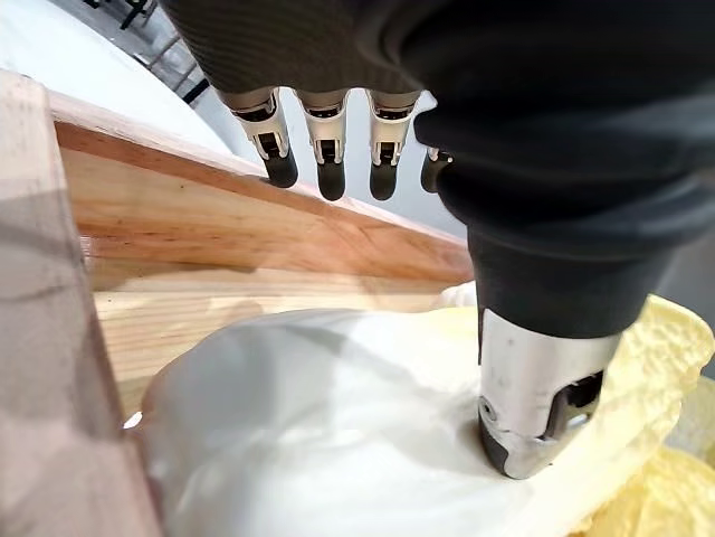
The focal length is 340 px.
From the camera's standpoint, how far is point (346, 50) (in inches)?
2.79

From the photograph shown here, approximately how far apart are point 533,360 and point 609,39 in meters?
0.056

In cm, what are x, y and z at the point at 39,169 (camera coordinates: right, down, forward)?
(-8.1, -2.7, 8.3)

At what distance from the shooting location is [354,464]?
8.0 cm

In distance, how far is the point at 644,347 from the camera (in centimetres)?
14.6

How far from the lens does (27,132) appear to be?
86 millimetres

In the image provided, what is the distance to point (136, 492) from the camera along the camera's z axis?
0.204ft

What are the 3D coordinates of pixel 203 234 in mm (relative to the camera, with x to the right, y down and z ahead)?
(-82, -22, 169)

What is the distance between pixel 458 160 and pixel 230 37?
5.5 centimetres

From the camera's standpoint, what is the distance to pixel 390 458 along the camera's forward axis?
8.4cm

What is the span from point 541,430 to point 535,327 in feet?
0.099

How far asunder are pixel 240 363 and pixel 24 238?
0.173ft

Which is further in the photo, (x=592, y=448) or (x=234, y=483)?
(x=592, y=448)

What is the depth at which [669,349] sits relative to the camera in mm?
147

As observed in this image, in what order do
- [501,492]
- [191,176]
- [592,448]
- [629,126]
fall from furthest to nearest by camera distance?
[191,176] > [592,448] > [501,492] > [629,126]

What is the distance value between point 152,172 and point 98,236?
0.125 ft

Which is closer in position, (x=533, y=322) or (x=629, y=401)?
(x=533, y=322)

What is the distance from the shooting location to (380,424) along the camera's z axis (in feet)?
0.295

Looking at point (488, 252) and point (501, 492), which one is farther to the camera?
point (501, 492)

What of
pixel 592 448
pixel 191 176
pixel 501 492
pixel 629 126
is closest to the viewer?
pixel 629 126

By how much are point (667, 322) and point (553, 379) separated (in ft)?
0.409

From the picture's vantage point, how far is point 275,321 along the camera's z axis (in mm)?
104

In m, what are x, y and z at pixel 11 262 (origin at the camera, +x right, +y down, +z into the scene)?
(-0.069, -0.003, 0.065)
